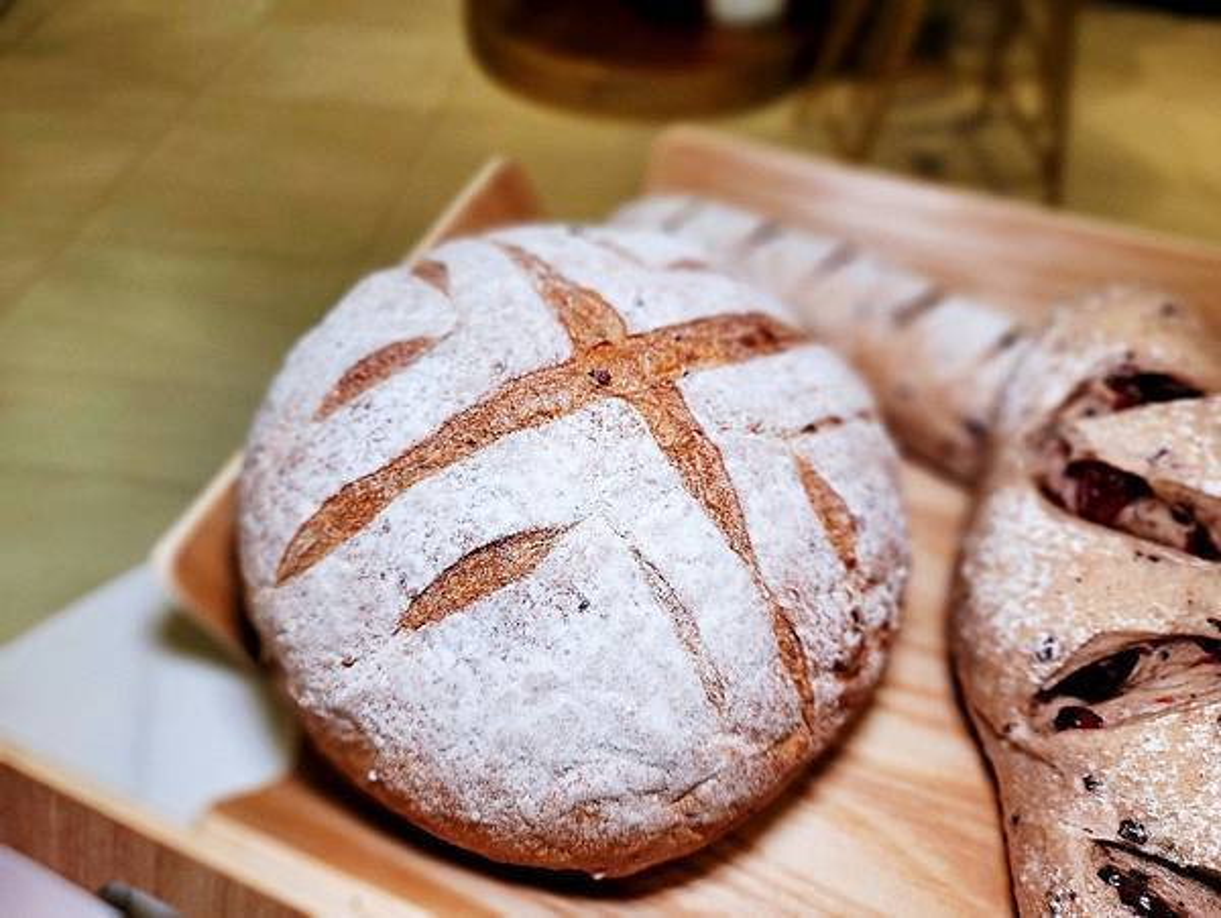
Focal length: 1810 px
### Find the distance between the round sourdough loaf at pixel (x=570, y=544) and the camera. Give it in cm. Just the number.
54.3

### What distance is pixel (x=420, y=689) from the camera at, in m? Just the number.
0.539

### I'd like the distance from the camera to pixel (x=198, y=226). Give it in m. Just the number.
0.548

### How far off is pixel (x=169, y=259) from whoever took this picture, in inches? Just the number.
21.4

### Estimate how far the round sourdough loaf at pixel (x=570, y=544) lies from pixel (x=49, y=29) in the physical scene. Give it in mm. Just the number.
210

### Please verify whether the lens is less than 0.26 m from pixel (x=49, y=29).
no

